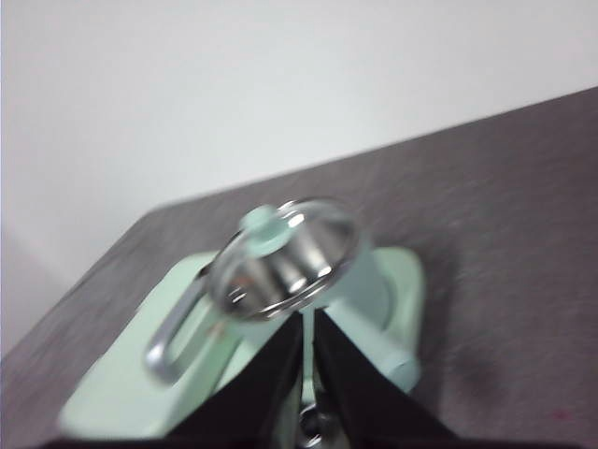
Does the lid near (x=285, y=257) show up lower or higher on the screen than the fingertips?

higher

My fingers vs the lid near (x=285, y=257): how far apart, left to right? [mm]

20 to the left

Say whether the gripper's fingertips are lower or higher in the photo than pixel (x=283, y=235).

lower

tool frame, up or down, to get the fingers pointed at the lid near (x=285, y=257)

down

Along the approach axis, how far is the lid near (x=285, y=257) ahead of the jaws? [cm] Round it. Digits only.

26

